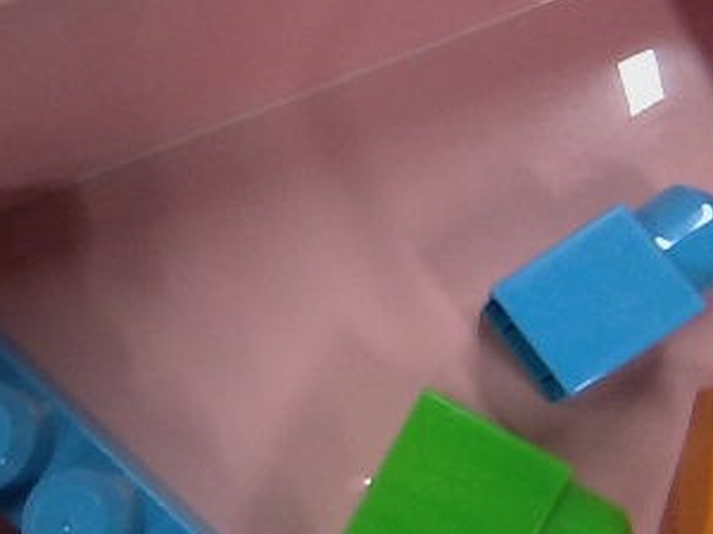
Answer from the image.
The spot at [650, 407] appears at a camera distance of 29.4 cm.
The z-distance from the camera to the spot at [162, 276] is 30.6 cm.
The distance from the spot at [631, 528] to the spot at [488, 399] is 4.8 cm.
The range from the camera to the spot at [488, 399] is 29.6 cm.
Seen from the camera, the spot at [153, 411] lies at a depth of 30.0 cm.
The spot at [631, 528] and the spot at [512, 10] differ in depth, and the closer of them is the spot at [631, 528].
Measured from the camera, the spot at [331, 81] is 31.3 cm away.
